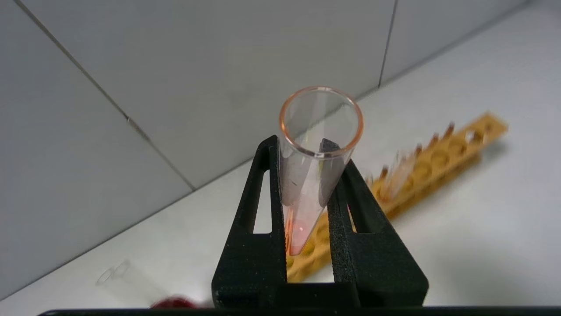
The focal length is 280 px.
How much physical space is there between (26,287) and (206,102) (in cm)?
44.1

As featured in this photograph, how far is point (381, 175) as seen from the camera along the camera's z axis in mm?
414

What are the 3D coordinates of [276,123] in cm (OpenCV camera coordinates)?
(-0.2, -5.3, 47.0)

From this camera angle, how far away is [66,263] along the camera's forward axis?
18.69 inches

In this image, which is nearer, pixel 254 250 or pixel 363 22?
pixel 254 250

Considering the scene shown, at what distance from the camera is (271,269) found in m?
0.072

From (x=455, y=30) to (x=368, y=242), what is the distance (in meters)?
0.619

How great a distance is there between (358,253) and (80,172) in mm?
390

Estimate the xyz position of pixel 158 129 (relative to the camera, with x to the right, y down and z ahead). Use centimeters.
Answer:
(-15.4, -3.5, 36.5)

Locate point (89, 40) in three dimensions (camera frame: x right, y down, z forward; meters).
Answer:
(-0.177, -0.108, 0.263)

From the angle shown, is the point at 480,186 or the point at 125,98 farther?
the point at 480,186

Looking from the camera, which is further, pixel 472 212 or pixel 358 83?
pixel 358 83

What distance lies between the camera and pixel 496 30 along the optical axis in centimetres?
58.7

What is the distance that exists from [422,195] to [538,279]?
16.0 cm

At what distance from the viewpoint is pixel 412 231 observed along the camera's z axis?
0.405 metres

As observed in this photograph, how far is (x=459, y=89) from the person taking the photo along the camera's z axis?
0.523m

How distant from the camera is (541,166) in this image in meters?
0.423

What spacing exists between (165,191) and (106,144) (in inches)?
5.38

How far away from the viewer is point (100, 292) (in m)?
0.437

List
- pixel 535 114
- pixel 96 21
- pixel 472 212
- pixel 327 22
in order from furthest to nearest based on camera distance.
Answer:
pixel 535 114, pixel 472 212, pixel 327 22, pixel 96 21

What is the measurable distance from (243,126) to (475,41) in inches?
20.62

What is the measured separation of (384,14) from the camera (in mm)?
416

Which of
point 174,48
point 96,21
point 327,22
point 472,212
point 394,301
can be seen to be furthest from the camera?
point 472,212
